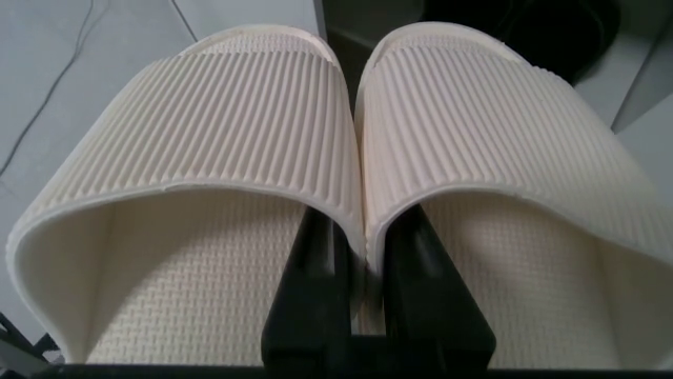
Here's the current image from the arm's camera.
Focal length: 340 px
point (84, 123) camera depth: 845 mm
